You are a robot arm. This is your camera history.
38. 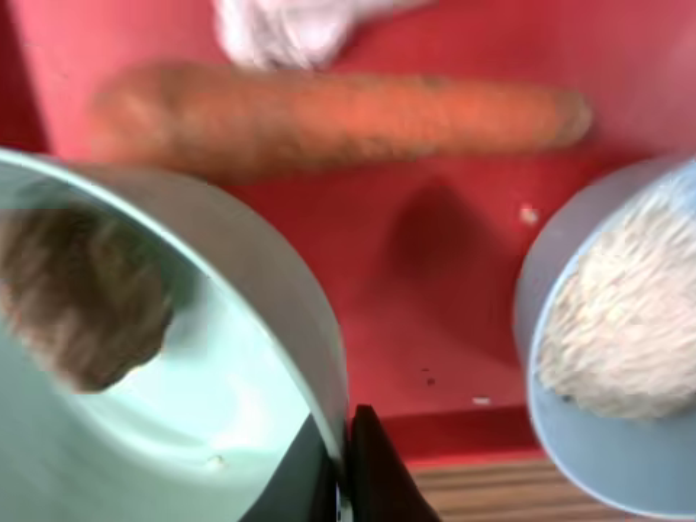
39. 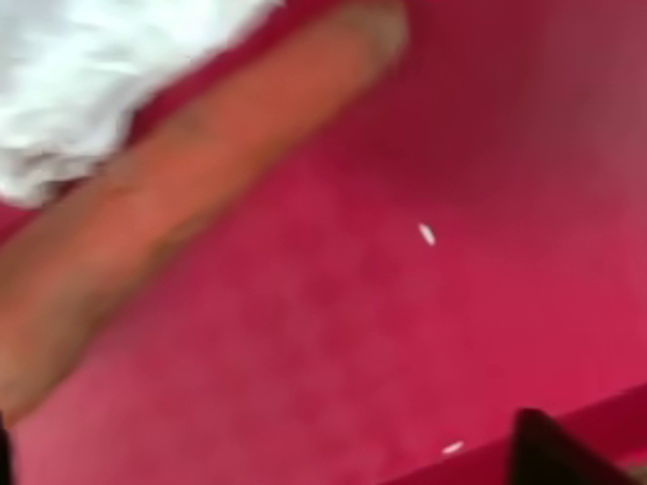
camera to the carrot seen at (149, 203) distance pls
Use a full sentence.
The carrot seen at (149, 203) is at a depth of 15.9 centimeters.

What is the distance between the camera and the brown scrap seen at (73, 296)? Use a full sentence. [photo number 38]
The range from the camera to the brown scrap seen at (73, 296) is 10.7 centimeters.

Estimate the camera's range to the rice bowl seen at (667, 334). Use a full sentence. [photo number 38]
The distance from the camera to the rice bowl seen at (667, 334) is 16.4 centimeters.

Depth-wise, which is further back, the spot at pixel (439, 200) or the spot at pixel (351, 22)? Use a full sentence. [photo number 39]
Depth comparison of the spot at pixel (439, 200) and the spot at pixel (351, 22): the farther is the spot at pixel (439, 200).

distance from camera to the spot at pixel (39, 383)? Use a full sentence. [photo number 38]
The distance between the camera and the spot at pixel (39, 383) comes out to 12.2 centimeters.

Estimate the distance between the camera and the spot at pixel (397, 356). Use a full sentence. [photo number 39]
The camera sees the spot at pixel (397, 356) at a depth of 21.9 centimeters.

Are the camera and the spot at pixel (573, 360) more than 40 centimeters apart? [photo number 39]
no

